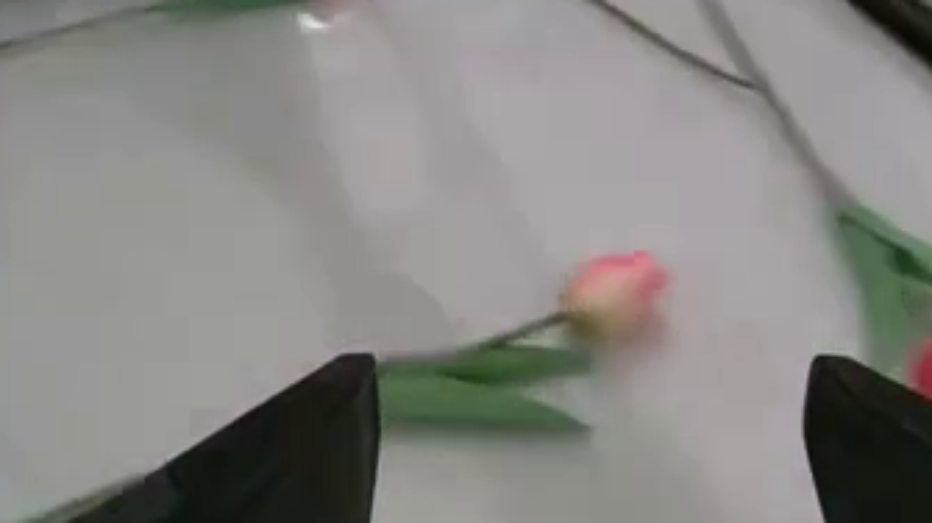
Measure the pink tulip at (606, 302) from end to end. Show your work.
Actual size ≈ 4.4 cm
Opposite edges: (578, 331), (653, 256)
Apparent size = √((653 - 578)² + (331 - 256)²) = 106 px
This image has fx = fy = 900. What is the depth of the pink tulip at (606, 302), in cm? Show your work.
Distance from the camera = focal length · actual size / apparent size = 900 · 4.4 / 106 = 37.4 cm
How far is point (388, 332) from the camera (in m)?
0.395
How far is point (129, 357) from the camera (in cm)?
39.6
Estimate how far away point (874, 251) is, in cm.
39.0
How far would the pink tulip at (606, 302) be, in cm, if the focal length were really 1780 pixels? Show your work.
Distance from the camera = focal length · actual size / apparent size = 1780 · 4.4 / 106 = 73.9 cm
